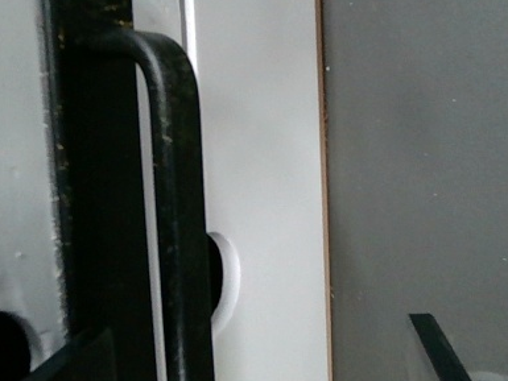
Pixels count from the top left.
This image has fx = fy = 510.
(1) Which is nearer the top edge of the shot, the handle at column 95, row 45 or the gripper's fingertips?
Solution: The handle at column 95, row 45.
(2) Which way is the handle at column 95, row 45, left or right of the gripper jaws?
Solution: Left.
